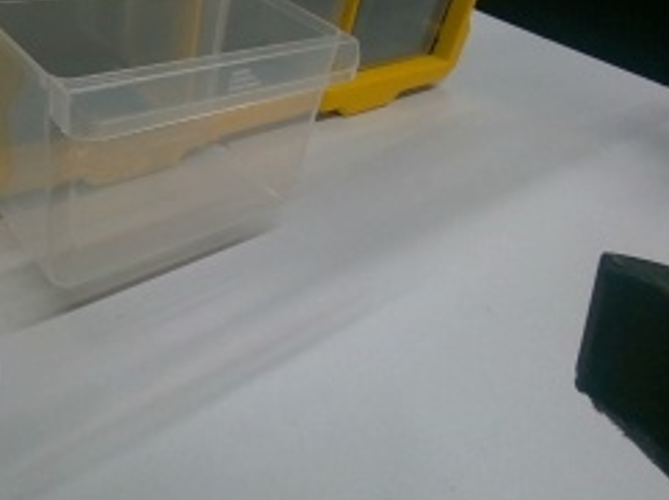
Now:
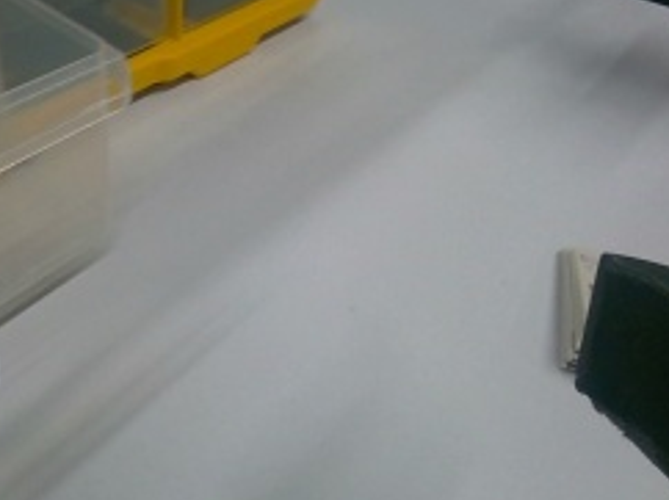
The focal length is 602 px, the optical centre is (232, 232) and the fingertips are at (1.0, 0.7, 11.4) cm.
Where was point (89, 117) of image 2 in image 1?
[312, 83]
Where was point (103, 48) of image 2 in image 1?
[338, 32]
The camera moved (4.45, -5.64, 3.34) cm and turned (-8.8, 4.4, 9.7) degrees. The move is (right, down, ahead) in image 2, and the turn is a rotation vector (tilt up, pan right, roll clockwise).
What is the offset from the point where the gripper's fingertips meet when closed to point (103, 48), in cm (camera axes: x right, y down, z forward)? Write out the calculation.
Same point in image 1: (338, 32)
Lens distortion: small
Without the rotation = (338, 32) rotated by (8.8, -4.4, -9.7) degrees = (251, -87)
Disparity in x = 251 − 103 = 148 px
Pixels from centre = 251 − 232 = 19 px
Depth = (focal length × move right − pixels from centre × move ahead) ÷ disparity = (602 × 4.45 − 19 × 3.34) ÷ 148 = (2678.9 − 63.46) ÷ 148 = 2615.44 ÷ 148 = 17.7 cm
Right of the camera = (x − centre x) × depth ÷ focal length = (103 − 232) × 17.7 ÷ 602 = -3.8 cm
Down from the camera = (y − centre y) × depth ÷ focal length = (48 − 232) × 17.7 ÷ 602 = -5.4 cm
Offset = (right, down, depth) − fingertips = (-3.8, -5.4, 17.7) − (1.0, 0.7, 11.4) = (-4.8, -6.1, 6.3) cm
Is that point where the fingertips would close? no
